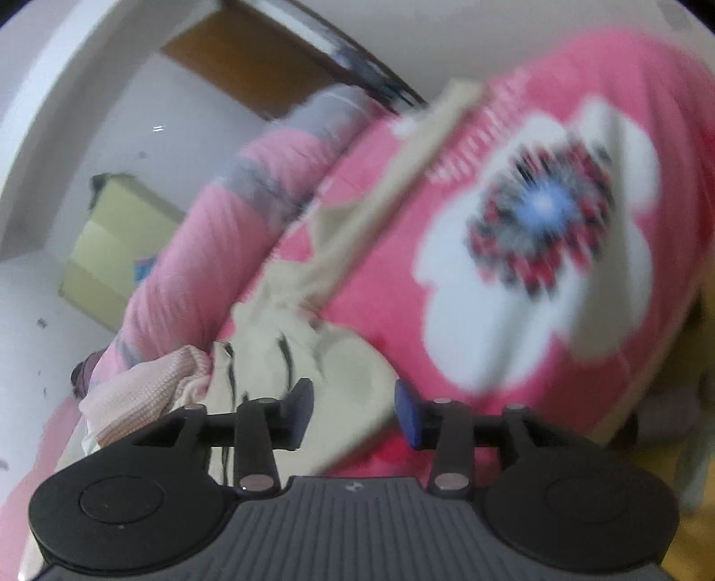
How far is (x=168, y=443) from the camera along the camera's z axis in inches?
2.86

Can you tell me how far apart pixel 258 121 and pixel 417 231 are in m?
2.483

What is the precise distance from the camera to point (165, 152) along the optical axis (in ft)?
7.083

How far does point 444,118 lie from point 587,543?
1.523 ft

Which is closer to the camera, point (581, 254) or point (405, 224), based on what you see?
point (581, 254)

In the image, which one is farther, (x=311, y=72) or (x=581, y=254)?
(x=311, y=72)

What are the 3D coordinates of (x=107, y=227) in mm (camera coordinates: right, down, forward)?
(-1802, -582, 1897)

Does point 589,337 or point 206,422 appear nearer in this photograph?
point 206,422

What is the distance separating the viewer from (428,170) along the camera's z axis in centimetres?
38.0

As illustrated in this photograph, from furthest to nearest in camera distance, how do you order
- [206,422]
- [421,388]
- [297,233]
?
[297,233] > [421,388] > [206,422]

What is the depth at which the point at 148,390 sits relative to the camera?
719mm

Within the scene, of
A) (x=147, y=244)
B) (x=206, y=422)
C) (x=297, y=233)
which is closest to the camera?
(x=206, y=422)

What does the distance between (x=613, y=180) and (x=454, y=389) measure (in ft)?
0.549

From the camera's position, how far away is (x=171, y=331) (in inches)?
34.02

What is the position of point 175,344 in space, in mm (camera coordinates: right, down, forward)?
(-528, 108, 883)

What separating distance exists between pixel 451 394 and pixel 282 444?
120mm

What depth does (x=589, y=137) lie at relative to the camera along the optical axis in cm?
17.5

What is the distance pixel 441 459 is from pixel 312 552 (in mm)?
37

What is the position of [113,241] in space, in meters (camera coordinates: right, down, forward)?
(-1.757, -0.483, 1.946)

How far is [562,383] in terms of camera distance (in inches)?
6.21

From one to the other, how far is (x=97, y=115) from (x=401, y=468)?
3.170m

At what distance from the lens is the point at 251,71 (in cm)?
192.1

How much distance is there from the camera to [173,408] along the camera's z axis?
2.357 feet
